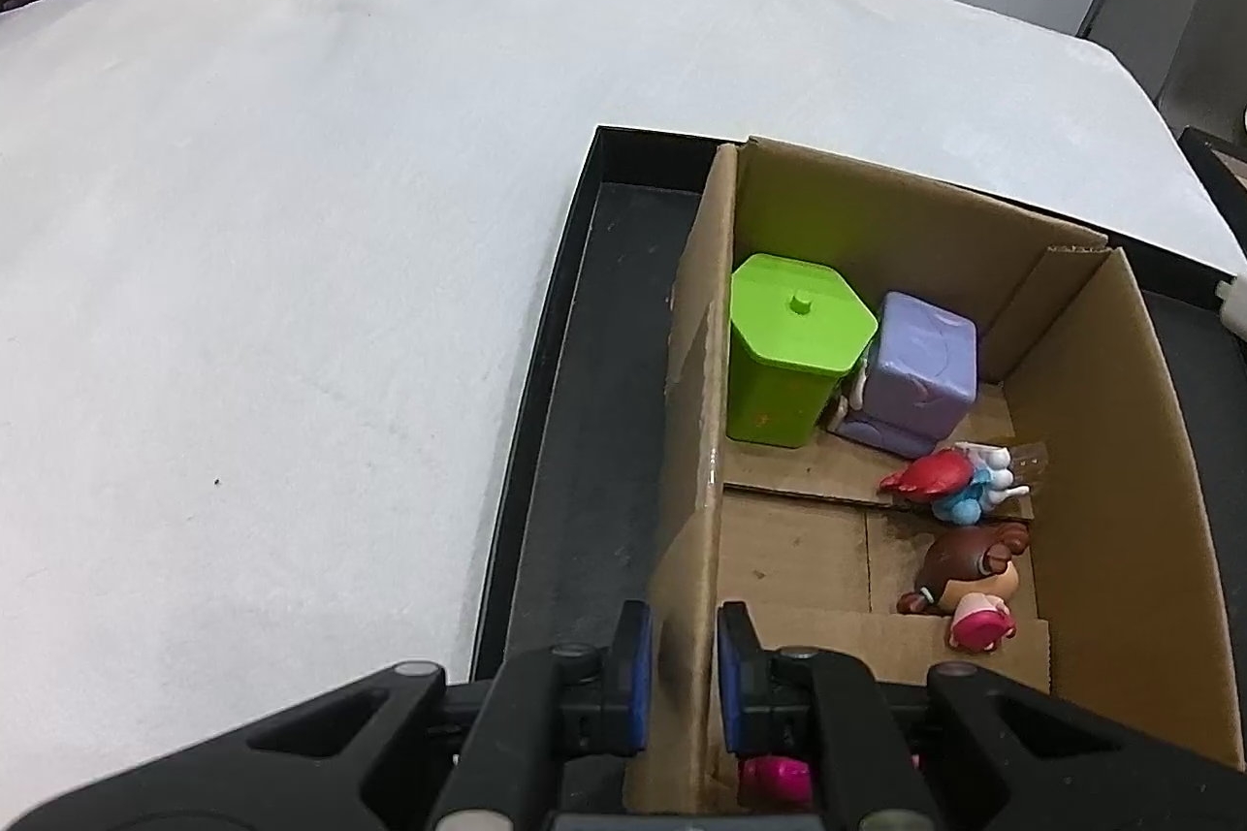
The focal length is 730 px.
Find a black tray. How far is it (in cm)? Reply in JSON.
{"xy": [578, 501], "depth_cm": 23.8}
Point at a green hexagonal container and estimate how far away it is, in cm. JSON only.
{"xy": [799, 326], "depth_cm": 21.9}
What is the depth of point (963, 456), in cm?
22.7
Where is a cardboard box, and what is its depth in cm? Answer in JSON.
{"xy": [1122, 623], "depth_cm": 18.8}
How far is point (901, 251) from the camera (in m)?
0.229
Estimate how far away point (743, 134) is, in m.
0.366
